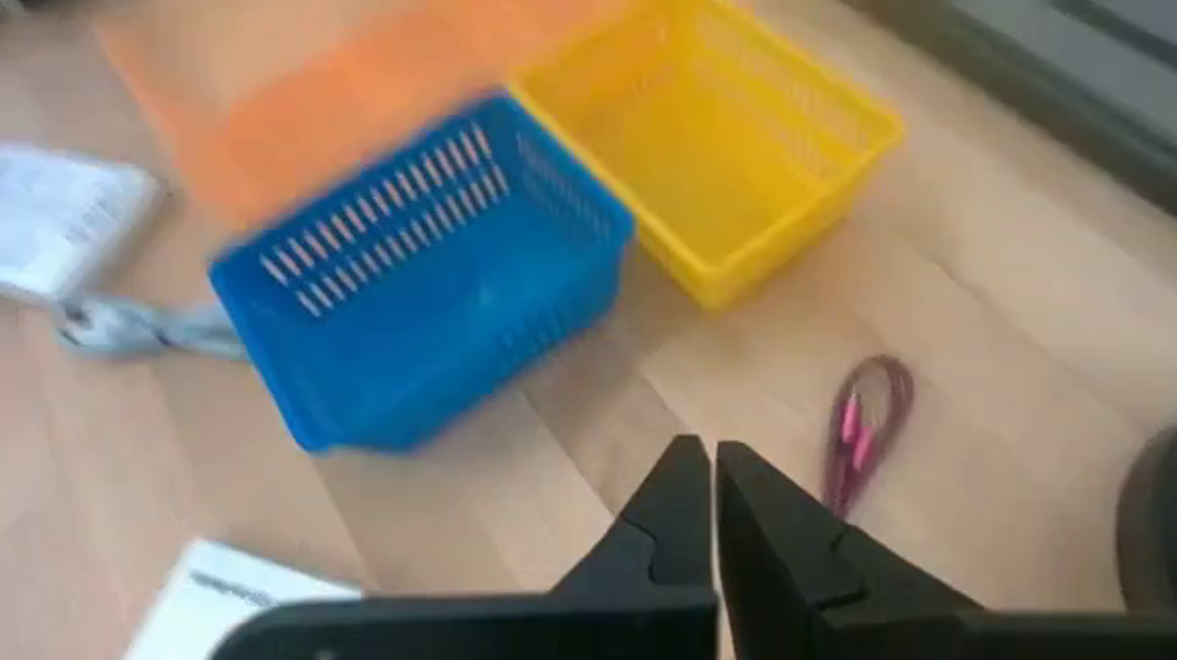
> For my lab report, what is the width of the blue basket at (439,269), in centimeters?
Close to 15.2 cm.
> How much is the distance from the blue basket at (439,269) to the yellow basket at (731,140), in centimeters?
It comes to 16.6 cm.
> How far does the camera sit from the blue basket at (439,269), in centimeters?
Somewhere near 33.4 cm.
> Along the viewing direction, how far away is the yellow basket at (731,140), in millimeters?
352 mm or so.
